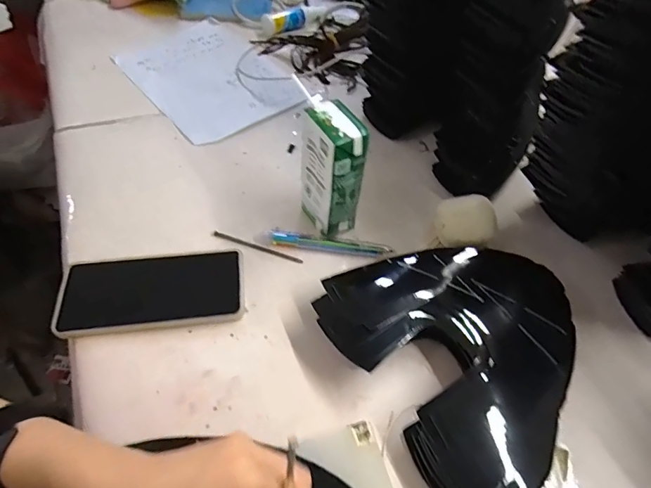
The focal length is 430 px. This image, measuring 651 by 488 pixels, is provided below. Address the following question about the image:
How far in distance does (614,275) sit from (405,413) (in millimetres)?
271

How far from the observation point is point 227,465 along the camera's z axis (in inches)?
9.12

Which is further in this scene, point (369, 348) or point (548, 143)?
point (548, 143)

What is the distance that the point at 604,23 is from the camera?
0.318m

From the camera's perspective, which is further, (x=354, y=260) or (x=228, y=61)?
(x=228, y=61)

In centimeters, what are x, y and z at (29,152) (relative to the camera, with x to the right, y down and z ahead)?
(-65.6, -20.2, 94.8)

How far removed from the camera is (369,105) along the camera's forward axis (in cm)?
56.6

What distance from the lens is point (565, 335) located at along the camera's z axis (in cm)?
36.5

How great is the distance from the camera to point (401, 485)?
323 mm

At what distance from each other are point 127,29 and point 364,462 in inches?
29.61

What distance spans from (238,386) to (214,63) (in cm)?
48.3

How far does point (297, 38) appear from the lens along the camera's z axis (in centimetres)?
69.5

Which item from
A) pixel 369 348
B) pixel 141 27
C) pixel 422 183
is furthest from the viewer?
pixel 141 27

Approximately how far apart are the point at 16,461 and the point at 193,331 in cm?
15.5

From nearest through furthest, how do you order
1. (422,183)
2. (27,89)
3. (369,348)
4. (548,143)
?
(369,348) → (548,143) → (422,183) → (27,89)

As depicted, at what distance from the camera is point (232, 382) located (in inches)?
14.17

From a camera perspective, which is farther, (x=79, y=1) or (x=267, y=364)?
(x=79, y=1)

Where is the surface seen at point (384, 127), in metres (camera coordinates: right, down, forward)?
(0.077, -0.152, 0.561)

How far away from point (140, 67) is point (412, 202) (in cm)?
43.4

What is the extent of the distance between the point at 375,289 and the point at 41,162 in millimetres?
972

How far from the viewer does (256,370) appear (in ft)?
1.208

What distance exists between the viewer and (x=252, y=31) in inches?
27.04

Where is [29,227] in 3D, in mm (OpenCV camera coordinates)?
(-683, -38, 988)
